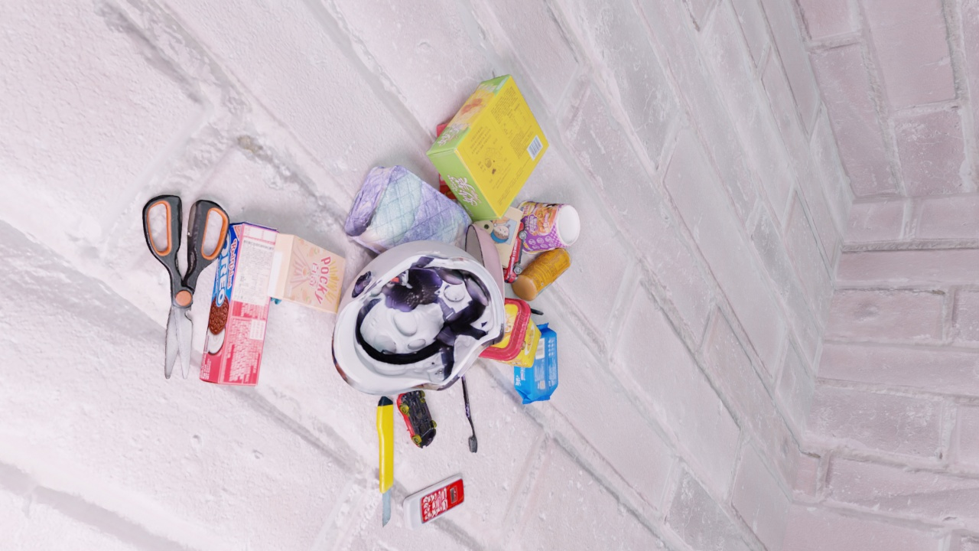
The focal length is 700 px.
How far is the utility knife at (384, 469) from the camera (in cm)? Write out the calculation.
Edge pixels: (385, 397), (384, 526)
Physical size across the view ~ 20.5 cm
Apparent size = sqrt((385 - 384)**2 + (526 - 397)**2) = 129 px
Distance = focal length * physical size / apparent size = 700 * 20.5 / 129 = 111.2 cm
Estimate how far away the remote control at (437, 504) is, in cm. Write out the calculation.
Edge pixels: (403, 517), (463, 486)
Physical size across the view ~ 11.5 cm
Apparent size = sqrt((463 - 403)**2 + (517 - 486)**2) = 68 px
Distance = focal length * physical size / apparent size = 700 * 11.5 / 68 = 118.4 cm
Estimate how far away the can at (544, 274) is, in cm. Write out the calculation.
Edge pixels: (516, 296), (566, 250)
Physical size across the view ~ 13.6 cm
Apparent size = sqrt((566 - 516)**2 + (296 - 250)**2) = 68 px
Distance = focal length * physical size / apparent size = 700 * 13.6 / 68 = 140.0 cm
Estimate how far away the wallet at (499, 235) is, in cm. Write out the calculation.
Edge pixels: (476, 221), (506, 267)
Physical size across the view ~ 10.2 cm
Apparent size = sqrt((506 - 476)**2 + (267 - 221)**2) = 55 px
Distance = focal length * physical size / apparent size = 700 * 10.2 / 55 = 129.8 cm
